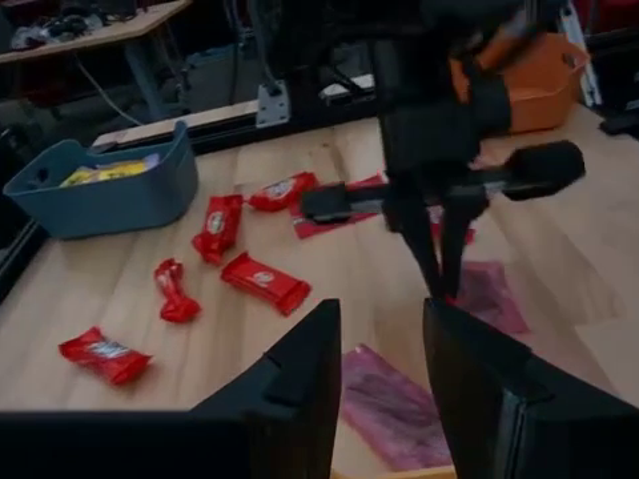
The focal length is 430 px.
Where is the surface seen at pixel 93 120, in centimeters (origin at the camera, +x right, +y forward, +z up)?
(-168.2, 327.3, 89.0)

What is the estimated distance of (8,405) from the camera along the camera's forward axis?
359 mm

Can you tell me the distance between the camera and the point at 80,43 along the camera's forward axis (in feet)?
7.247

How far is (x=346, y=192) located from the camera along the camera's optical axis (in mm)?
302

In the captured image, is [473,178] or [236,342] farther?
[236,342]

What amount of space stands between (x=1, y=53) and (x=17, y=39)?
0.130 meters

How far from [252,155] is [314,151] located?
0.096m

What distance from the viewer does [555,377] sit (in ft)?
0.207

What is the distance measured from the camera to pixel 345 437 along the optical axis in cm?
27.9

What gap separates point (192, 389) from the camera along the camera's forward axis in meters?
0.334

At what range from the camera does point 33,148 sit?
223.0 cm

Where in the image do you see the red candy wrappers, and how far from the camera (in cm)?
[264,278], 40.0 cm

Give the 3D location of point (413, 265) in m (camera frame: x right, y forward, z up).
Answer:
(0.085, 0.388, -0.024)

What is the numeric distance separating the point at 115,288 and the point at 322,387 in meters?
0.436

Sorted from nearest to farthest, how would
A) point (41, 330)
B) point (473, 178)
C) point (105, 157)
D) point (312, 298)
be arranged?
point (473, 178)
point (312, 298)
point (41, 330)
point (105, 157)

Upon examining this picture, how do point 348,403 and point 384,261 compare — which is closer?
point 348,403

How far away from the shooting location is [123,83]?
2761mm

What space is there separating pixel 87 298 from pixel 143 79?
256.3cm
